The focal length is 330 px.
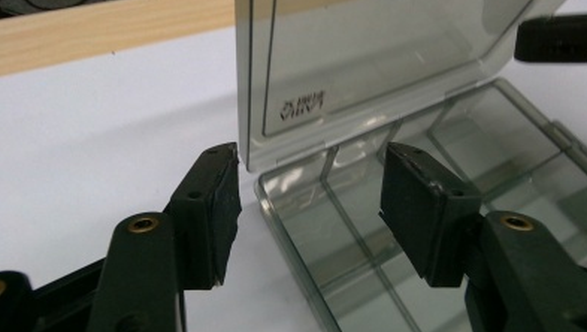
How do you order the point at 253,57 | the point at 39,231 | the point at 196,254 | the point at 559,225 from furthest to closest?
1. the point at 559,225
2. the point at 39,231
3. the point at 253,57
4. the point at 196,254

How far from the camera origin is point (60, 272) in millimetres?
174

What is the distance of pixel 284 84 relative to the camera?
0.146 metres

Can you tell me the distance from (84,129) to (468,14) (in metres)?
0.252

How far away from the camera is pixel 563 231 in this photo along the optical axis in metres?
0.222

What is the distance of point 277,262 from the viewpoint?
19.2cm

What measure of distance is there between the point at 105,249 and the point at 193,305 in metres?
0.061

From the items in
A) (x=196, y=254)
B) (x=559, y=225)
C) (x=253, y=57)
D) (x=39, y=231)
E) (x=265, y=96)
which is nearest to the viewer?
(x=196, y=254)

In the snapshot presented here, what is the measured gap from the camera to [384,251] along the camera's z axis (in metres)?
0.200

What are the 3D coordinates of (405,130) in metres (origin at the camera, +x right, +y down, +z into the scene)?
(0.081, -0.025, 0.234)

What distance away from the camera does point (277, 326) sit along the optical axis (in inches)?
6.87

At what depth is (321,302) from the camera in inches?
5.77

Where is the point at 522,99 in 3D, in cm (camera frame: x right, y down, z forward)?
(16.2, -4.7, 23.0)

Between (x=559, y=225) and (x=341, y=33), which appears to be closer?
(x=341, y=33)

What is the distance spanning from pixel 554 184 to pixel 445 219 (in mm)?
210

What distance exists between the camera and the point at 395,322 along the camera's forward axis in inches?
7.12

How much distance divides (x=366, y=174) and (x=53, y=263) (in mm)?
197

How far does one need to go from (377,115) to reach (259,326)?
144 mm

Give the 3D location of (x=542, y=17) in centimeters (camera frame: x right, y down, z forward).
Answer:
(15.7, -9.3, 20.4)

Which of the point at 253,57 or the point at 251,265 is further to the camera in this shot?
the point at 251,265

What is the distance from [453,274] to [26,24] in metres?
0.387

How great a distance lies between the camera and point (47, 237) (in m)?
0.183

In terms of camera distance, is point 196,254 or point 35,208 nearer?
point 196,254
